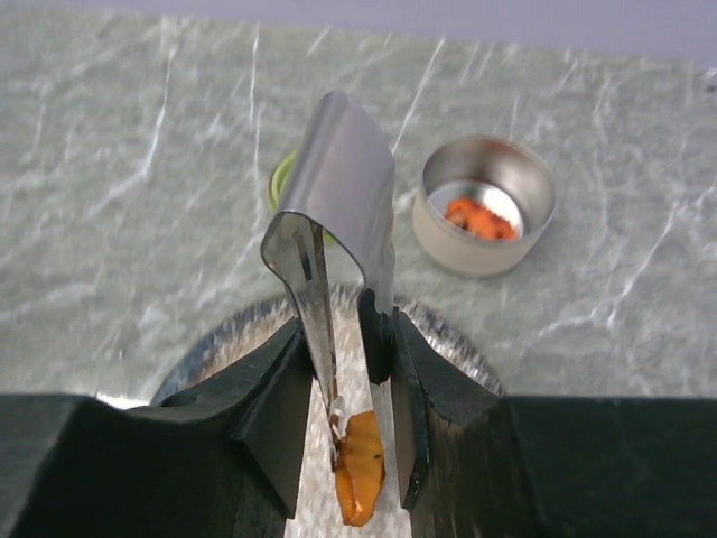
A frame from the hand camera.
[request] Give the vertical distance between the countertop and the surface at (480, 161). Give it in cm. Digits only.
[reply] 4.0
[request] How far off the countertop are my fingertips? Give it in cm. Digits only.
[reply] 21.1
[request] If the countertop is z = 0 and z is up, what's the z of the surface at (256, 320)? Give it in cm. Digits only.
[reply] 1.6
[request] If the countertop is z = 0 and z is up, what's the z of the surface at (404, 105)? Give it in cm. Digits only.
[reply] 0.0
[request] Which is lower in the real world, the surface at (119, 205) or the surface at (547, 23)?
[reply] surface at (119, 205)
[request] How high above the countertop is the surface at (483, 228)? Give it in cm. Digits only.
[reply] 2.9
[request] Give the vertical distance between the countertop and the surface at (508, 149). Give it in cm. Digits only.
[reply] 5.9
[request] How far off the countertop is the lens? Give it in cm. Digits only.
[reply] 35.1
